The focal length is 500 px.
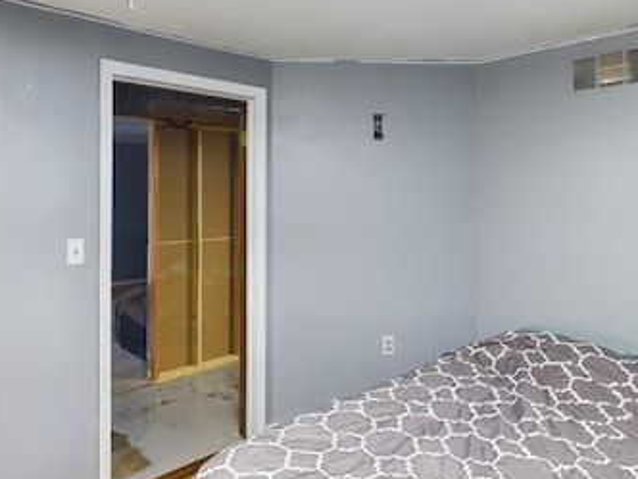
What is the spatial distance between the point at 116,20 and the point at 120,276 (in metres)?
1.39

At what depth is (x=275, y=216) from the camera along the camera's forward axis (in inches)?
119

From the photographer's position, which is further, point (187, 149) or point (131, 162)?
point (187, 149)

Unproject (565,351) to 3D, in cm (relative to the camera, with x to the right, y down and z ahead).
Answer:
(117, 53, 253)

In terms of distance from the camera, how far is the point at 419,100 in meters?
3.12

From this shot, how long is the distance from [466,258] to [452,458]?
5.25ft

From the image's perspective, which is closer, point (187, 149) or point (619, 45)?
point (619, 45)

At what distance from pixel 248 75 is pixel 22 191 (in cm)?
139

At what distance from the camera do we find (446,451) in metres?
1.88

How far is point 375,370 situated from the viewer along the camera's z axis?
319 cm

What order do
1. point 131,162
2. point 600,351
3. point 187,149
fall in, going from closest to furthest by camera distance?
point 600,351
point 131,162
point 187,149

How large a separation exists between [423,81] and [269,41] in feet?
3.37

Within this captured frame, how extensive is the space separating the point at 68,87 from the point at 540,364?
255 cm

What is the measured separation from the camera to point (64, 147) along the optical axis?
2.17 m

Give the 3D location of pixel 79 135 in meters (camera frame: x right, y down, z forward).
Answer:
(-1.10, -0.48, 2.21)

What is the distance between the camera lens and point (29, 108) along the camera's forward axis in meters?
2.05

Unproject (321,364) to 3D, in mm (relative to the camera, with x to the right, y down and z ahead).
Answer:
(1, 757, 3135)

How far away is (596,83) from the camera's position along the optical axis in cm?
271

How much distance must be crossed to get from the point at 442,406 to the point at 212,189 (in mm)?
2265

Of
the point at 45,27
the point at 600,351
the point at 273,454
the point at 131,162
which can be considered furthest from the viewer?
the point at 131,162

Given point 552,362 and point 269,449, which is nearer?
point 269,449

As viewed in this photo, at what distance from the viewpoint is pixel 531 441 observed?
198 cm

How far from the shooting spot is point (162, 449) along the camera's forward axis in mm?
3050
